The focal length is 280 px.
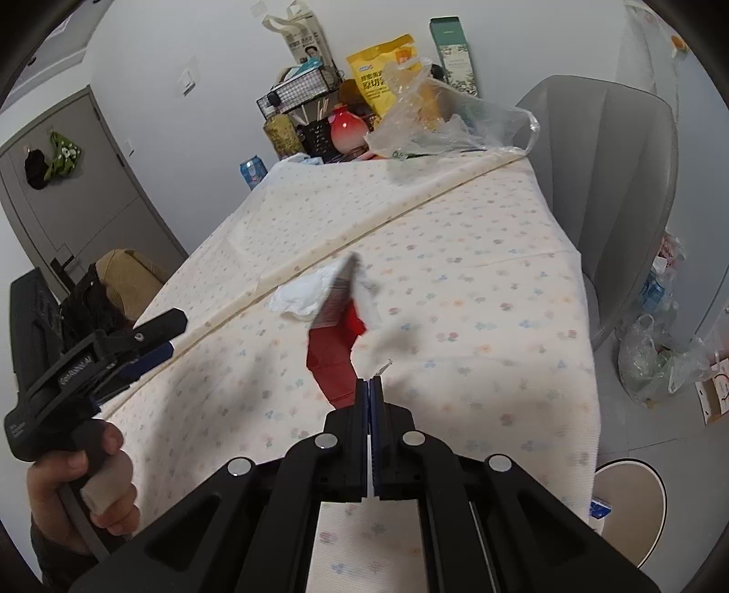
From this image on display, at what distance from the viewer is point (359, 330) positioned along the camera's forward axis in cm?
14.3

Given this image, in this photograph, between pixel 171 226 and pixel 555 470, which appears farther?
pixel 171 226

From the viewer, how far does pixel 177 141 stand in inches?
38.91

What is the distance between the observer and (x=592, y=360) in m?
0.142

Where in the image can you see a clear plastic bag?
(428, 122)

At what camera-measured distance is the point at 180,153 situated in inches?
41.12

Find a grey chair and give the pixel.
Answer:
(611, 192)

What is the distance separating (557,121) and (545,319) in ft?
1.992

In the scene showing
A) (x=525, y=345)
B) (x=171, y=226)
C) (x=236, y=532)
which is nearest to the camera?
(x=236, y=532)

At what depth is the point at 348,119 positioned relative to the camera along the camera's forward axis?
1.988 feet

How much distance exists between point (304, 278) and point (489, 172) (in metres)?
0.320

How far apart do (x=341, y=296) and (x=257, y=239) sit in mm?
375

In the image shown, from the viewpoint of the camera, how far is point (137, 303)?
1.834ft

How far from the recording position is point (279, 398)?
0.206m

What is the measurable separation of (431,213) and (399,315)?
162 mm

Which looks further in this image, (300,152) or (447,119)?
(300,152)

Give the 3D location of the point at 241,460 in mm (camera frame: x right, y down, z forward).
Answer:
(-35, 42, 66)

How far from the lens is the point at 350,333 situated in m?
0.142

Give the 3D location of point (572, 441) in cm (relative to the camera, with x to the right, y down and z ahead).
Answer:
(11.7, 7.2, 11.3)
